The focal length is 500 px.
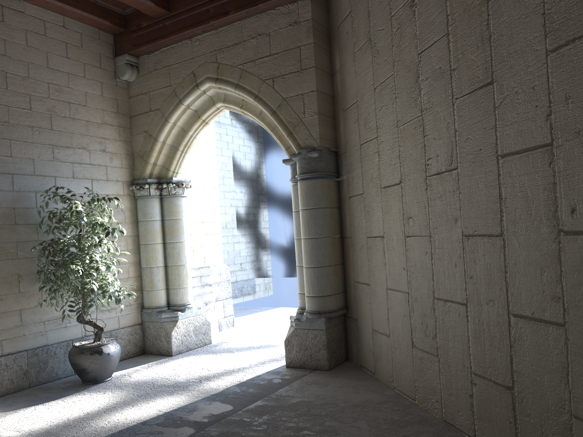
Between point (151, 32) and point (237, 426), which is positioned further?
point (151, 32)

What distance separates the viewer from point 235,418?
3047mm

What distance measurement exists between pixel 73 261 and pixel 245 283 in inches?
237

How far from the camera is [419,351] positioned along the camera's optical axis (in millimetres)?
3014

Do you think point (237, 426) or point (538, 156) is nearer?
point (538, 156)

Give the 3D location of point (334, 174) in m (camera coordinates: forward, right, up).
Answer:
(4.10, 0.35, 0.55)

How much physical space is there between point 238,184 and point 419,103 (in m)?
4.15

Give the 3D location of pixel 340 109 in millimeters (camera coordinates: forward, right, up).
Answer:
(4063, 392, 1068)

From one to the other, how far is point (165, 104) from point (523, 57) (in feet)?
11.7

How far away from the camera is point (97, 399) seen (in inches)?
142

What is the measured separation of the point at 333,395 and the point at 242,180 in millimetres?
3894

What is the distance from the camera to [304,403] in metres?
3.25

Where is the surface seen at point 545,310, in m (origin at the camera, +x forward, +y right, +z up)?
(1.97, 0.99, -0.27)

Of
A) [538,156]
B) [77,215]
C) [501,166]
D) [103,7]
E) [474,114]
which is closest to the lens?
[538,156]

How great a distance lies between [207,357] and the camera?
4.71 metres

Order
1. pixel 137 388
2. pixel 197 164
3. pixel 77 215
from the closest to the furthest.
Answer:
pixel 137 388 → pixel 77 215 → pixel 197 164

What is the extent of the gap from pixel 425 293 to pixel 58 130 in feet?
11.2

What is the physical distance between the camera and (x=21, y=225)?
13.3 feet

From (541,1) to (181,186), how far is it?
3777 mm

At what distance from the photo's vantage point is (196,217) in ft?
19.1

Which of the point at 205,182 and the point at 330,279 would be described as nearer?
the point at 330,279

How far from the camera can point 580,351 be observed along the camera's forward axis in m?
1.81

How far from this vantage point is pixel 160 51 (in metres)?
4.80
